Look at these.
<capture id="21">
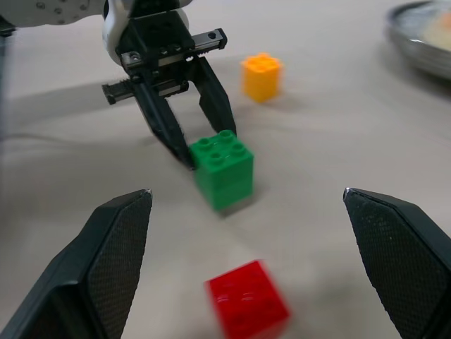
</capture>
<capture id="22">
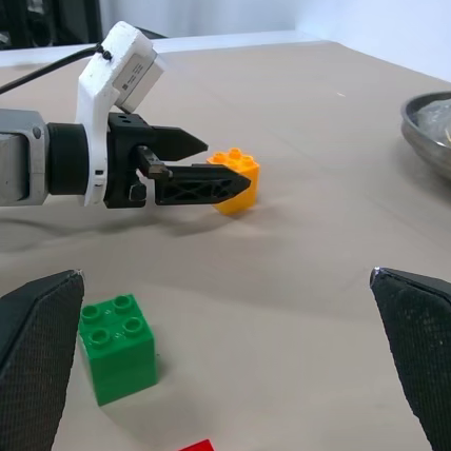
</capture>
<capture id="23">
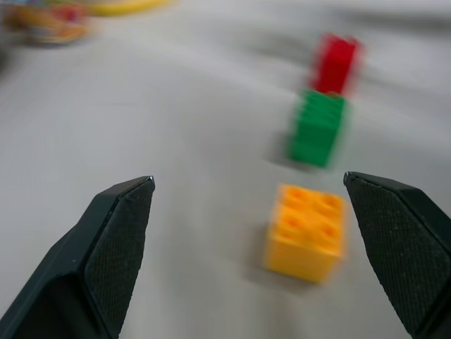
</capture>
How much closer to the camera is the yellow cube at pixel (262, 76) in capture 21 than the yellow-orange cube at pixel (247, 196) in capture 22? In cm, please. 5.0cm
